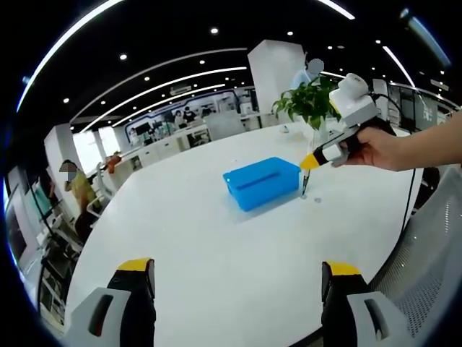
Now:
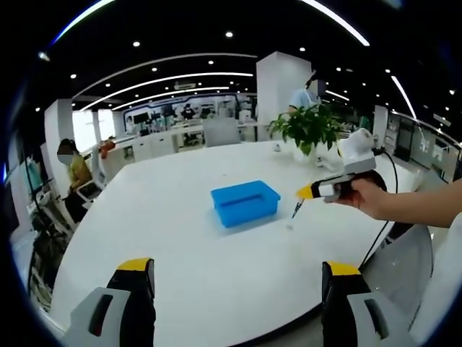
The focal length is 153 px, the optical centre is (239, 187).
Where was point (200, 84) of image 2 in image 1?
[195, 85]
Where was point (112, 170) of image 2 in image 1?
[121, 181]
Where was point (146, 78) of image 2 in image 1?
[140, 89]
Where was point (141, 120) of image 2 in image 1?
[143, 131]
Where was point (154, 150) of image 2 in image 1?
[161, 155]
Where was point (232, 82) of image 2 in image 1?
[227, 78]
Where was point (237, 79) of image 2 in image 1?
[232, 74]
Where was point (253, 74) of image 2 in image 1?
[247, 67]
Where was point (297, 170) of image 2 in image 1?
[311, 146]
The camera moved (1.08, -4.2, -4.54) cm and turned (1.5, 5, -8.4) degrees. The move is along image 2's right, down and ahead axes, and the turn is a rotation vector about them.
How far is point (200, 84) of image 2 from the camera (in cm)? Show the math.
Same point in image 1: (195, 85)
Lens distortion: too large to triangulate
Depth ≈ 440.3 cm
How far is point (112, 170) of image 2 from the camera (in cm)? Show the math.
Same point in image 1: (121, 181)
Lens distortion: too large to triangulate
Depth ≈ 226.1 cm
